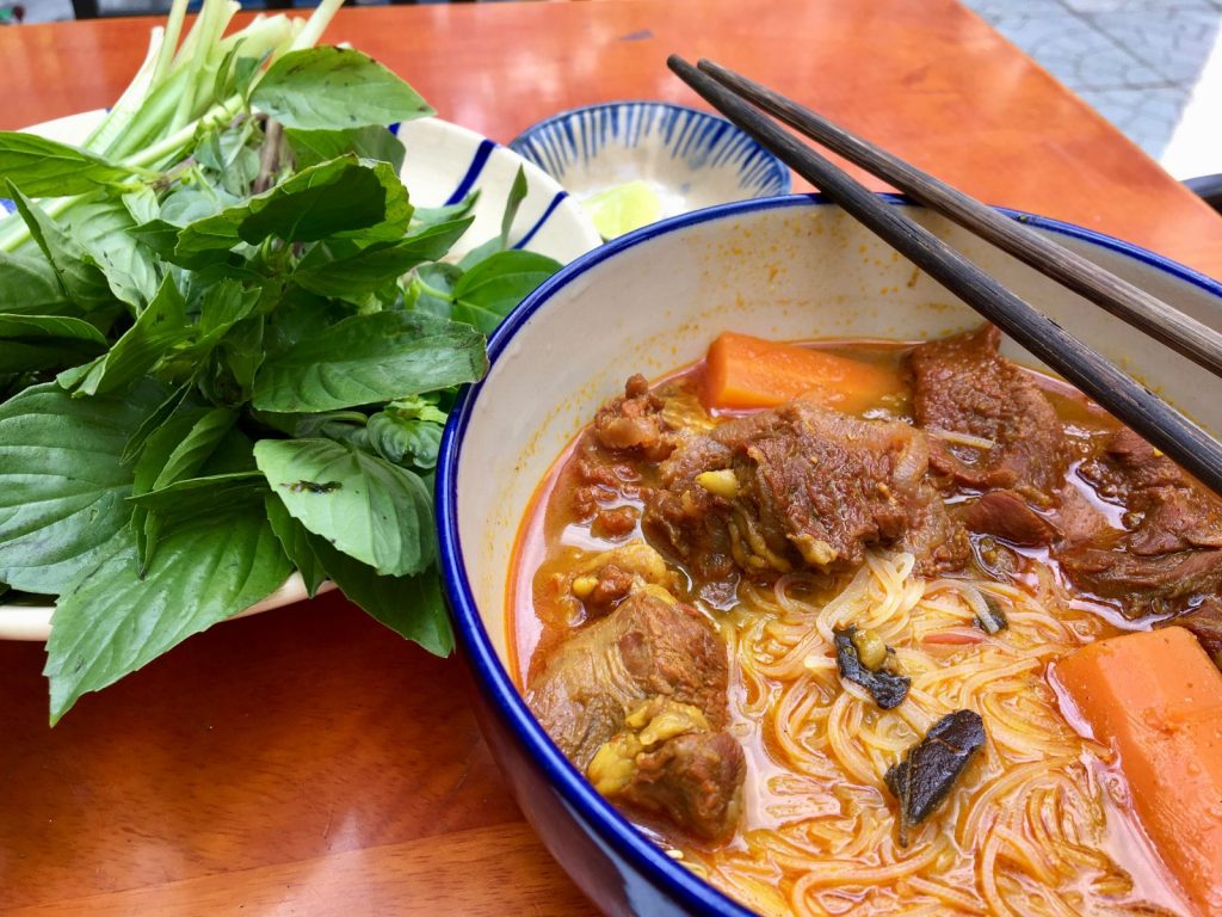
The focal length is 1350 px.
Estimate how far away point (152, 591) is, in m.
0.27
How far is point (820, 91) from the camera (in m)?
0.48
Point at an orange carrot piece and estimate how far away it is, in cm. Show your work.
Pixel: (790, 375)
Opposite edges: (707, 368), (902, 386)
Size in pixels = √((902 - 707)² + (386 - 368)²) = 196 px
True size ≈ 4.9 cm
Depth = focal length × true size / size in pixels = 1350 × 4.9 / 196 = 33.8 cm
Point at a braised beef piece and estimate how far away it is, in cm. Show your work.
Pixel: (801, 494)
Opposite edges: (647, 494), (939, 499)
Size in pixels = √((939 - 647)² + (499 - 494)²) = 292 px
True size ≈ 6.5 cm
Depth = focal length × true size / size in pixels = 1350 × 6.5 / 292 = 30.1 cm
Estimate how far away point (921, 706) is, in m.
0.28
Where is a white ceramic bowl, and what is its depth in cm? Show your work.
Pixel: (654, 153)
Opposite edges: (517, 136), (788, 172)
Size in pixels = √((788 - 517)² + (172 - 136)²) = 273 px
True size ≈ 8.9 cm
Depth = focal length × true size / size in pixels = 1350 × 8.9 / 273 = 44.0 cm
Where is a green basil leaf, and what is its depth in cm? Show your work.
Pixel: (159, 598)
Opposite edges: (44, 671), (269, 529)
Size in pixels = √((269 - 44)² + (671 - 529)²) = 266 px
True size ≈ 5.2 cm
Depth = focal length × true size / size in pixels = 1350 × 5.2 / 266 = 26.4 cm
